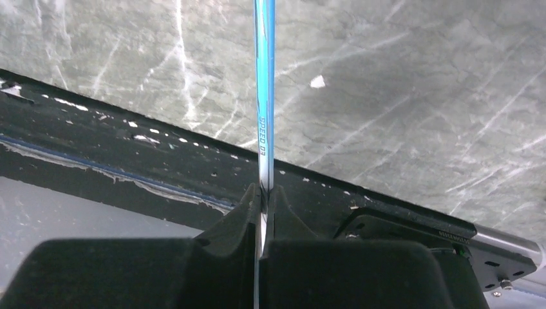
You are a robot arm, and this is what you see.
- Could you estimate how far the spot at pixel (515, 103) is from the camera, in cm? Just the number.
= 17.2
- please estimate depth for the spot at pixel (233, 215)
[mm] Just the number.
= 97
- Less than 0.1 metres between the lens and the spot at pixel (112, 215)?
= Nope
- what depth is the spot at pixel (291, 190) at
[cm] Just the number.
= 24.4
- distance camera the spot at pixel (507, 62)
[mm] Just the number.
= 156
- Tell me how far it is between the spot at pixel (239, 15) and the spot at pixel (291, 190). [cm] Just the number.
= 14.5
